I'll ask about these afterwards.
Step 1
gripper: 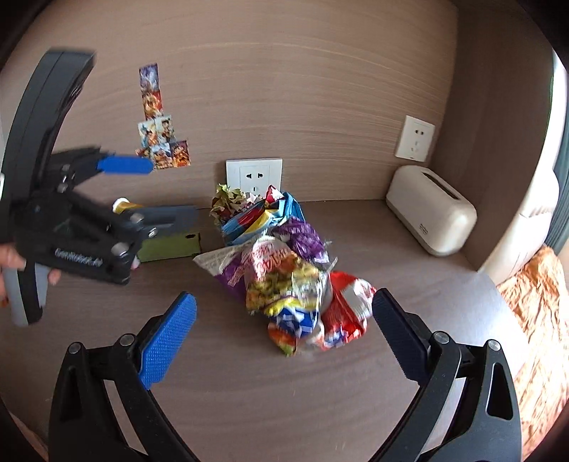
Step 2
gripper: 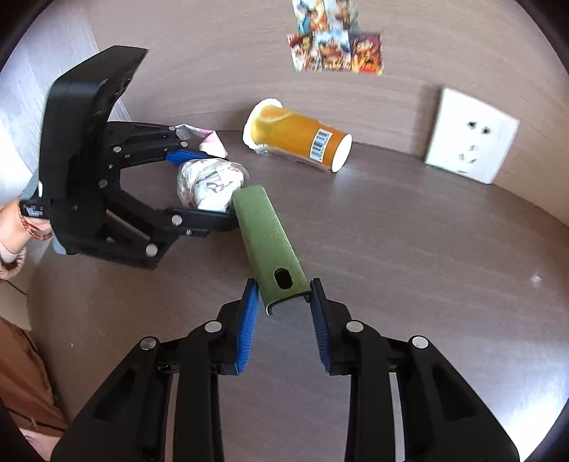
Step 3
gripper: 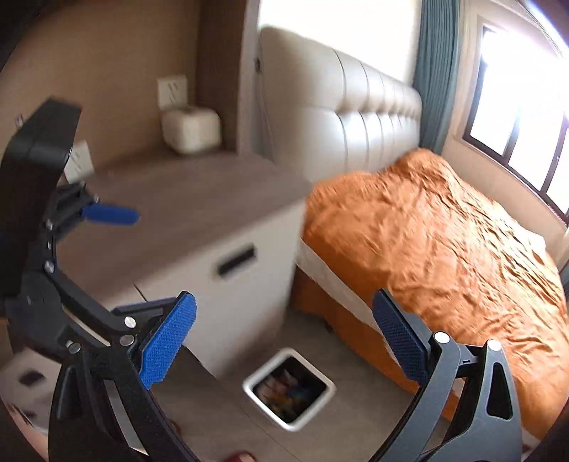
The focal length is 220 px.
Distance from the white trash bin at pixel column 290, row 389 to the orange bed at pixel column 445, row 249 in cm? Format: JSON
{"estimate_cm": 82.4}

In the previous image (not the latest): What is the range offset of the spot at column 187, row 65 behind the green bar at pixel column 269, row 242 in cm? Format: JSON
{"estimate_cm": 6.6}

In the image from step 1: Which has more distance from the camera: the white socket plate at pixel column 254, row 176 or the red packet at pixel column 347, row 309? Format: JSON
{"estimate": "white socket plate"}

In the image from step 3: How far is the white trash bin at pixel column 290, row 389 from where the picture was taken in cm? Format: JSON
{"estimate_cm": 68.8}

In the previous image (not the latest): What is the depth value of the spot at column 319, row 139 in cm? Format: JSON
{"estimate_cm": 18.9}

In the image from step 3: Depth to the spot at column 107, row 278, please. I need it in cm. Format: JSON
{"estimate_cm": 18.6}

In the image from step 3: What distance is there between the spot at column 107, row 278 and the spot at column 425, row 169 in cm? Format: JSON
{"estimate_cm": 161.4}

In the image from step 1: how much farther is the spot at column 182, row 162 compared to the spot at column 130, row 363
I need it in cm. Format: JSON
{"estimate_cm": 23.8}

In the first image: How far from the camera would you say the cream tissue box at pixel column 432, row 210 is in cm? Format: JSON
{"estimate_cm": 28.8}

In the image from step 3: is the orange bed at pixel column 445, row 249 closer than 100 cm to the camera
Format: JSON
{"estimate": true}

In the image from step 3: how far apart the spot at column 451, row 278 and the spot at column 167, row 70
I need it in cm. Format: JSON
{"estimate_cm": 108.2}

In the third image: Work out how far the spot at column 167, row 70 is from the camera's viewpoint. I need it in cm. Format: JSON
{"estimate_cm": 38.4}

